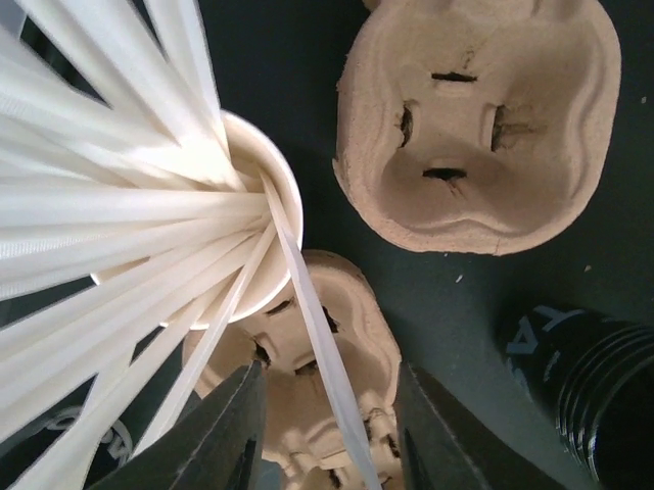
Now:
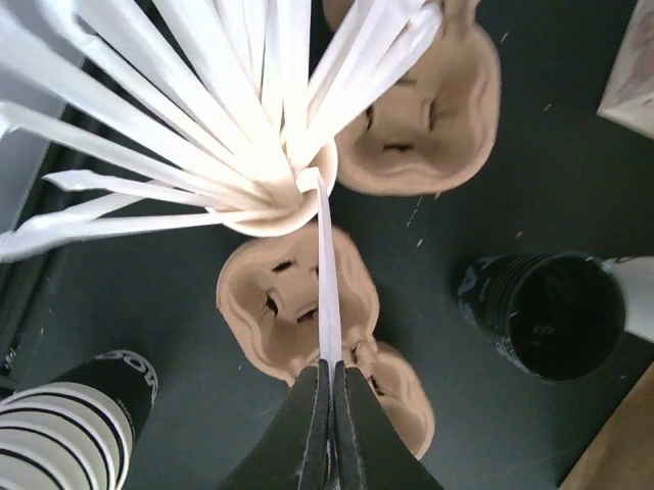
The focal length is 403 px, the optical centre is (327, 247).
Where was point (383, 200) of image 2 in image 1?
hidden
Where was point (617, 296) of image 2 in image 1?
out of view
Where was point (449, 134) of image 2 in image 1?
[525, 161]
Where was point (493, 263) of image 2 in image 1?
[561, 326]
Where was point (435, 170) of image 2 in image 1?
[504, 224]
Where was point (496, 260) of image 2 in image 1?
[565, 321]
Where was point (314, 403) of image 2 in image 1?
on the gripper
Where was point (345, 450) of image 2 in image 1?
on the gripper
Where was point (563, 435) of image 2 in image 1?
out of view
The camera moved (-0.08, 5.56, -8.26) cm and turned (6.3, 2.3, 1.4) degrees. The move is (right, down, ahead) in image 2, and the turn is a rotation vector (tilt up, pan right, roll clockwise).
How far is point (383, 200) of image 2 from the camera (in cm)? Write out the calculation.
Match in image 1: hidden, so can't triangulate
Estimated depth ≈ 36.2 cm
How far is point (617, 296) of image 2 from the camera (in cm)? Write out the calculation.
Match in image 1: out of view, so can't triangulate
Estimated depth ≈ 26.9 cm
